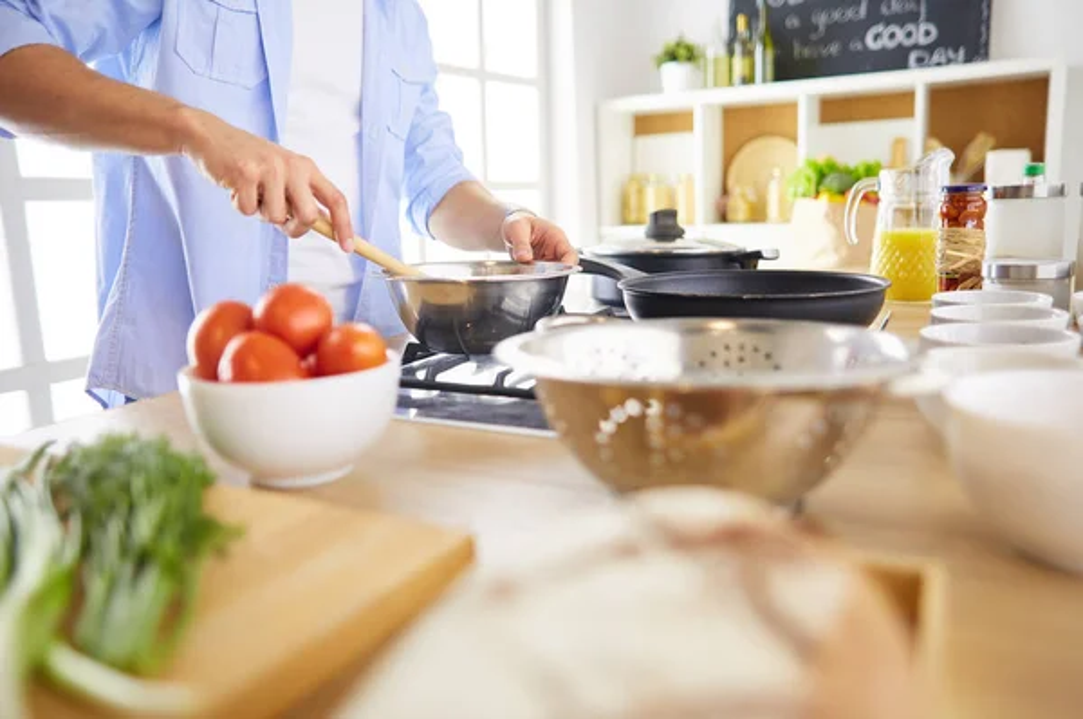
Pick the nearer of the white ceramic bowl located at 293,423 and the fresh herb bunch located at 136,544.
Going with the fresh herb bunch.

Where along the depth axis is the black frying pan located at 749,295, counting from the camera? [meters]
Close to 1.213 m.

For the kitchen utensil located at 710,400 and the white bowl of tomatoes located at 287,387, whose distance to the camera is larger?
It would be the white bowl of tomatoes.

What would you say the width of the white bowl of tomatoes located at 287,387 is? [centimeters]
15.4 cm

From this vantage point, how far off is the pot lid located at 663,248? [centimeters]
I'd say 171.7 cm.

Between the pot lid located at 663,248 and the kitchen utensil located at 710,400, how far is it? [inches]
Around 40.6 in, point to point.

